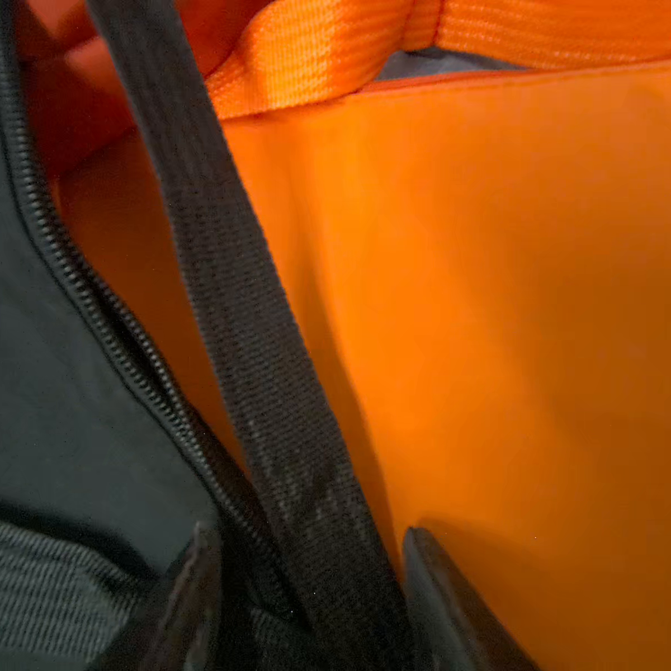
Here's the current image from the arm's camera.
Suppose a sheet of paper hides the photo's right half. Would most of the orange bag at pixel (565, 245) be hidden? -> yes
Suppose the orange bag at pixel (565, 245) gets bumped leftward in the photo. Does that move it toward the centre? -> yes
